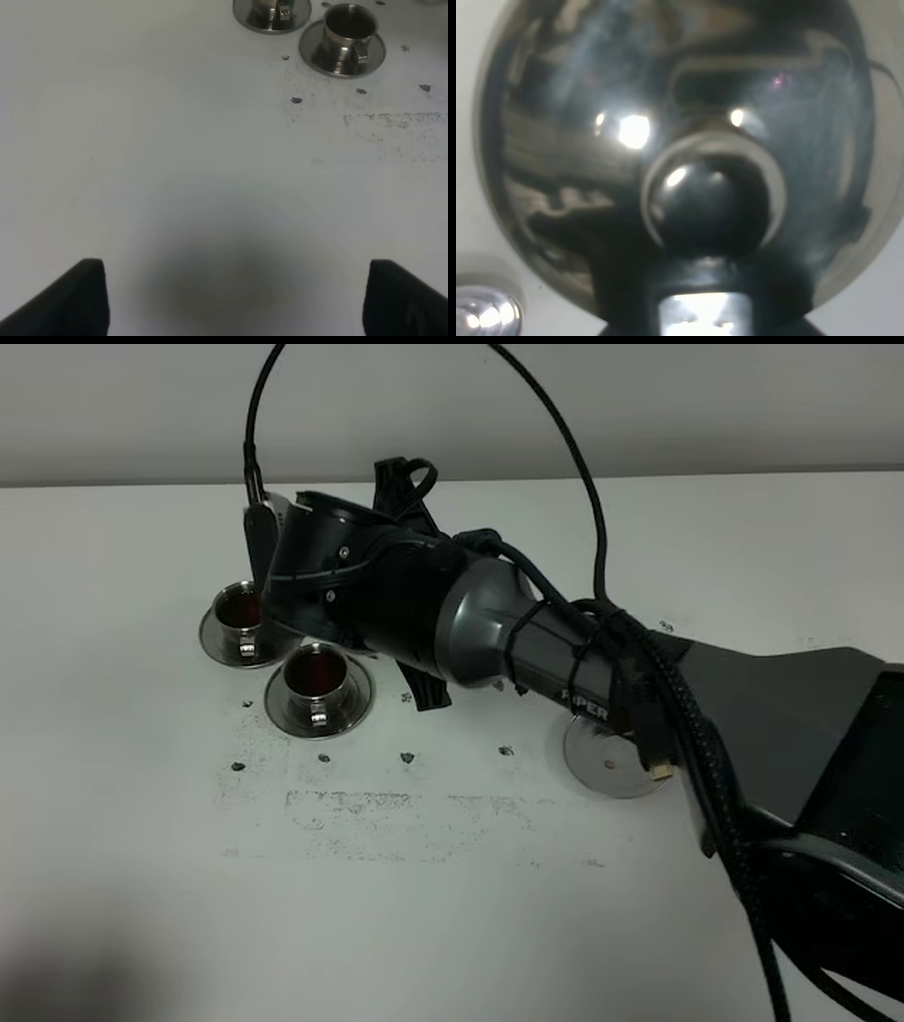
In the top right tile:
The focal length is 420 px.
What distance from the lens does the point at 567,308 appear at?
0.306 metres

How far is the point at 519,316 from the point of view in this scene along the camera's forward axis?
27.9 cm

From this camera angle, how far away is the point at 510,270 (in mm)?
257

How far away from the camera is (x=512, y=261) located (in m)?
0.253

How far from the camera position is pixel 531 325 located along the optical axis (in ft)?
0.955

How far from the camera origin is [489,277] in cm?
24.9

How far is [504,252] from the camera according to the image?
24.7 cm

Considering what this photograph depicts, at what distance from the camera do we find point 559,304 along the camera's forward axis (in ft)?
0.979
